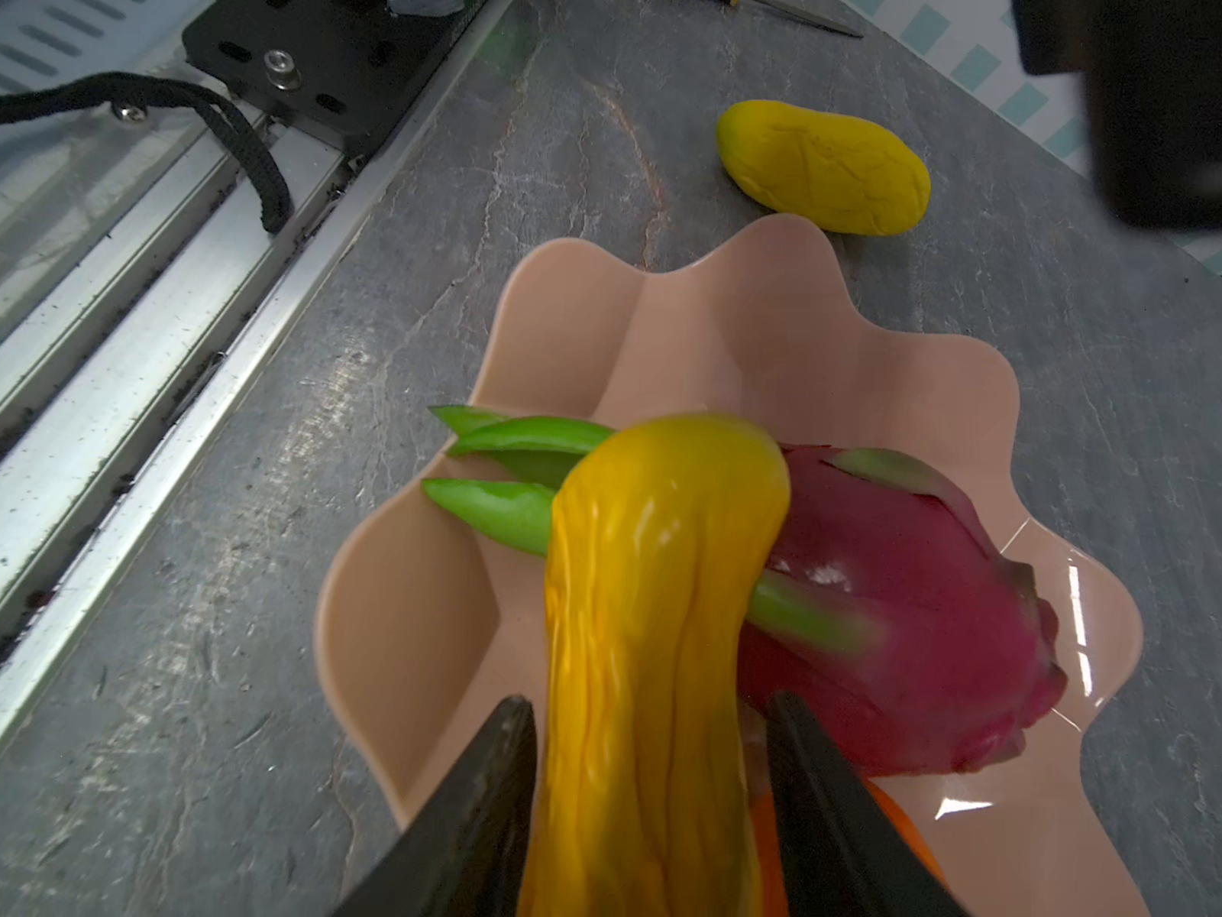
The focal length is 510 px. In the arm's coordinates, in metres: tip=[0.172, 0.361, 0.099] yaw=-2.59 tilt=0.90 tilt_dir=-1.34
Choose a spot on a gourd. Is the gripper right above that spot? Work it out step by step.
Gourd: at (645, 635)
Going straight down, the gripper lands at: (645, 730)
Offset right in the image ≈ -0.007 m
Offset up in the image ≈ 0.015 m
Image right, in the arm's axes = (cos(yaw), sin(yaw)) = (cos(-2.59), sin(-2.59)) = (-0.852, -0.524)
Image up, in the arm's axes = (-sin(yaw), cos(yaw)) = (0.524, -0.852)
Move = offset right × image right + offset up × image up = -0.007 × (-0.852, -0.524) + 0.015 × (0.524, -0.852) = (0.014, -0.009) m
Target = tip + move = (0.172, 0.361) + (0.014, -0.009) = (0.186, 0.352) m
Distance to move = √(0.014² + (-0.009)²) = 0.017 m
Lined up (within 0.02 m)? 0.017 < 0.02, so yes
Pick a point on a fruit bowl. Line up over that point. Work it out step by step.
Fruit bowl: at (723, 333)
Going straight down, the gripper lands at: (645, 730)
Offset right in the image ≈ 0.051 m
Offset up in the image ≈ 0.119 m
Image right, in the arm's axes = (cos(yaw), sin(yaw)) = (cos(-2.59), sin(-2.59)) = (-0.852, -0.524)
Image up, in the arm's axes = (-sin(yaw), cos(yaw)) = (0.524, -0.852)
Move = offset right × image right + offset up × image up = 0.051 × (-0.852, -0.524) + 0.119 × (0.524, -0.852) = (0.019, -0.128) m
Target = tip + move = (0.172, 0.361) + (0.019, -0.128) = (0.191, 0.233) m
Distance to move = √(0.019² + (-0.128)²) = 0.129 m
Lined up before the move (within 0.02 m)? 0.129 ≥ 0.02, so no
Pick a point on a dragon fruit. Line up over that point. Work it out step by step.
Dragon fruit: at (899, 604)
Going straight down, the gripper lands at: (645, 730)
Offset right in the image ≈ 0.065 m
Offset up in the image ≈ 0.022 m
Image right, in the arm's axes = (cos(yaw), sin(yaw)) = (cos(-2.59), sin(-2.59)) = (-0.852, -0.524)
Image up, in the arm's axes = (-sin(yaw), cos(yaw)) = (0.524, -0.852)
Move = offset right × image right + offset up × image up = 0.065 × (-0.852, -0.524) + 0.022 × (0.524, -0.852) = (-0.044, -0.053) m
Target = tip + move = (0.172, 0.361) + (-0.044, -0.053) = (0.128, 0.308) m
Distance to move = √((-0.044)² + (-0.053)²) = 0.069 m
Lined up before the move (within 0.02 m)? 0.069 ≥ 0.02, so no
